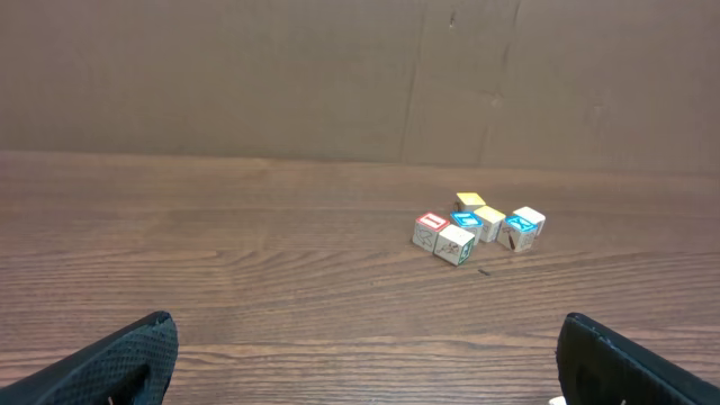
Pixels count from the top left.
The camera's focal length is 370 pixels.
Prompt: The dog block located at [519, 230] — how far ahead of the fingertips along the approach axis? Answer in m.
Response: 0.297 metres.

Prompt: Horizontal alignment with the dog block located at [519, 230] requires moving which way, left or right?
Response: Right.

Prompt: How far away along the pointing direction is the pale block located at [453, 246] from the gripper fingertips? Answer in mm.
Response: 263 millimetres.

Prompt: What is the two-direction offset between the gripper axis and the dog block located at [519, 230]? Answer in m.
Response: 0.184 metres right, then 0.142 metres down.

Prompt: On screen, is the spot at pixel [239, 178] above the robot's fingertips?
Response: Yes.

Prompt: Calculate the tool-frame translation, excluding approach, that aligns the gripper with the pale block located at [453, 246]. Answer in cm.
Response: 10.0 centimetres right, then 14.3 centimetres down.

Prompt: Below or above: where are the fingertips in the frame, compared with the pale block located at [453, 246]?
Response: Below.

